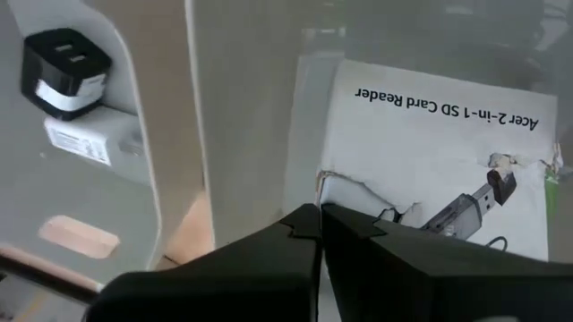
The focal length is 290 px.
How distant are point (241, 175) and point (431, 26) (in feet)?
0.338

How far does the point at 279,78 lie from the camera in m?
0.142

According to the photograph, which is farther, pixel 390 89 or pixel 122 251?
pixel 122 251

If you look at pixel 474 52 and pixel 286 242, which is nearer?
pixel 286 242

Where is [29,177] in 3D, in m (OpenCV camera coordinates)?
(-0.182, 0.009, 0.201)

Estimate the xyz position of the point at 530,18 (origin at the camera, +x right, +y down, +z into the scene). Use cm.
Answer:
(9.0, -5.4, 10.6)

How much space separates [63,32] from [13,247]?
0.443ft

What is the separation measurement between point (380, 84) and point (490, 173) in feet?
0.159

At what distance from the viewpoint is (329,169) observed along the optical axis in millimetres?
101

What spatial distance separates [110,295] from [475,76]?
0.474ft

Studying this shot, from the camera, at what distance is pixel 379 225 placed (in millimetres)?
73

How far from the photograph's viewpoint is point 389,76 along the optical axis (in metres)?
0.104

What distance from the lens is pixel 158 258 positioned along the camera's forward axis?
0.574 ft

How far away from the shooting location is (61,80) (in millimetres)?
145

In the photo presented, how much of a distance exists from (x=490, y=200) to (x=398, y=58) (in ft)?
0.228

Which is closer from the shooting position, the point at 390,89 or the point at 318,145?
the point at 390,89

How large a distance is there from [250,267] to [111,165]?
16.2 centimetres

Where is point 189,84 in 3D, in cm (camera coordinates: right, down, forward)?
(-5.2, -4.2, 15.1)

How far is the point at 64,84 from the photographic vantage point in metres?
0.147

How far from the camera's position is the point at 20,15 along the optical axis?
175 mm

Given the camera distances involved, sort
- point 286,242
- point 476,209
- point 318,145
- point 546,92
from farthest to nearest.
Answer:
point 318,145 > point 546,92 > point 476,209 > point 286,242

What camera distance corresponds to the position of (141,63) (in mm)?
108

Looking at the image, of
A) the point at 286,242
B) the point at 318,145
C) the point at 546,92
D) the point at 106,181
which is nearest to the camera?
the point at 286,242
